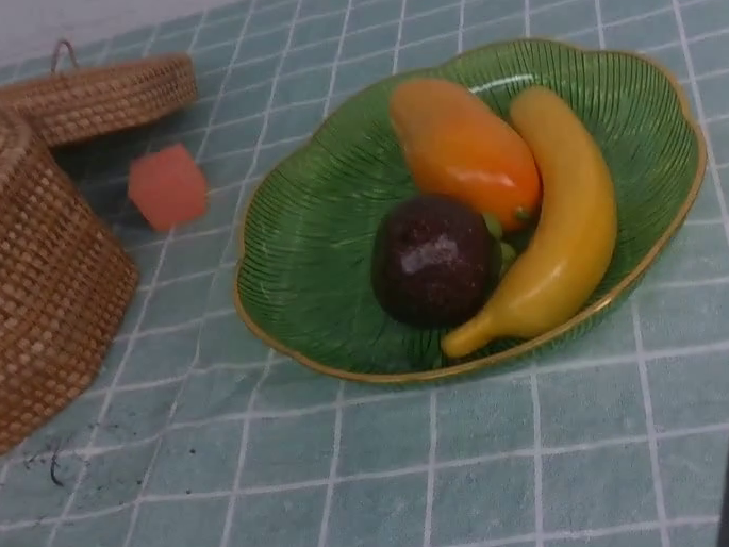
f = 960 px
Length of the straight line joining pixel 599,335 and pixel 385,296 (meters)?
0.102
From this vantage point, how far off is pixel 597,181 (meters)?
0.464
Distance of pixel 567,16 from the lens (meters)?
0.637
